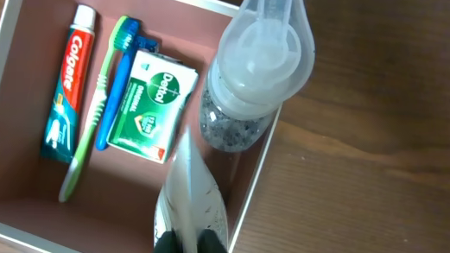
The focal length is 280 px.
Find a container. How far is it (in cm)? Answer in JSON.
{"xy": [91, 231], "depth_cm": 23.9}
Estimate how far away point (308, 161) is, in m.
0.262
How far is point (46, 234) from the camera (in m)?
0.208
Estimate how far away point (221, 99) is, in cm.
14.2
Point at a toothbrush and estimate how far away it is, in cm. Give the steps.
Location: (124, 31)
Edge pixels: (58, 195), (130, 18)
Apparent size = √((130 − 58)² + (195 − 18)²) = 191 px
Real size ≈ 17.9 cm
Distance = focal length × real size / apparent size = 280 × 17.9 / 191 = 26.2 cm
